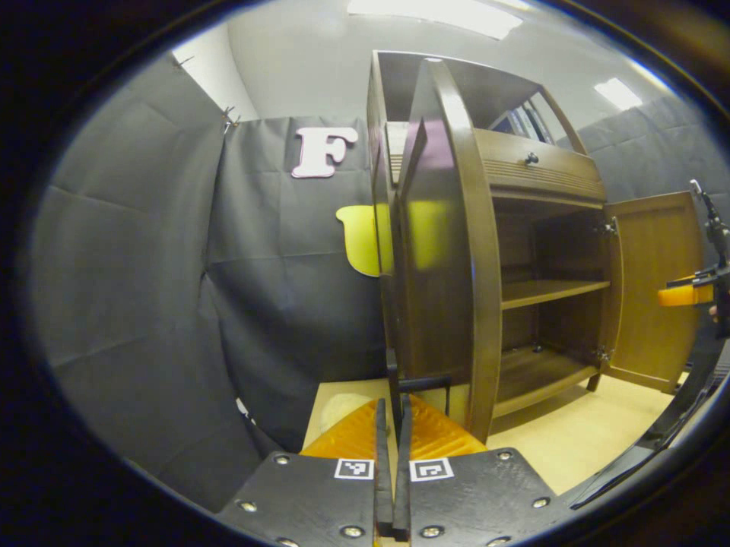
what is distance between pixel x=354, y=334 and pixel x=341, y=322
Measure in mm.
77 millimetres.

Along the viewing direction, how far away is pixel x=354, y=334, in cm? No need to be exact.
92 centimetres.

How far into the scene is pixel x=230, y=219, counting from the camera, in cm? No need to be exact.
85 centimetres.

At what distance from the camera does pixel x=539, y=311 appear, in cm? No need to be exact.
75 centimetres.

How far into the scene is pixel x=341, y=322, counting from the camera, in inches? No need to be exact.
36 inches.

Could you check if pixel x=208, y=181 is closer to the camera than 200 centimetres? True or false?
True.

